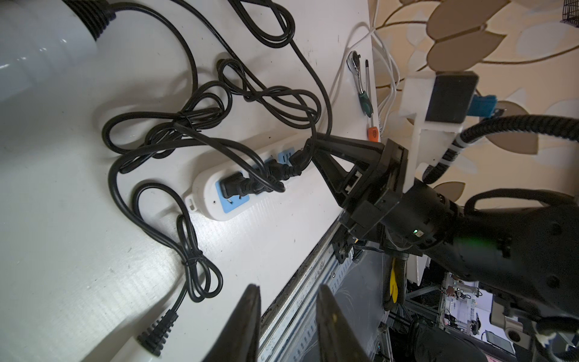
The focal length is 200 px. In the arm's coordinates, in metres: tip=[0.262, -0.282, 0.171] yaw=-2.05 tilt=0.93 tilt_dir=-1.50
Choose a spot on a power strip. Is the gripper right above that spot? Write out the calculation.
Power strip: pixel (206, 200)
Spot straight below the gripper: (170, 231)
Gap right in the image ≈ 0.022 m
Gap up in the image ≈ 0.029 m
Image right, in the arm's axes = (cos(yaw), sin(yaw)) = (cos(-2.05), sin(-2.05)) = (-0.461, -0.887)
Image up, in the arm's axes = (-sin(yaw), cos(yaw)) = (0.887, -0.461)
Move = gap right * image right + gap up * image up = 0.022 * (-0.461, -0.887) + 0.029 * (0.887, -0.461) = (0.016, -0.033) m
Target = tip + move = (0.262, -0.282) + (0.016, -0.033) = (0.278, -0.315) m
Distance to move = sqrt(0.016^2 + (-0.033)^2) = 0.037 m
Lined up (within 0.02 m)? 0.037 >= 0.02, so no
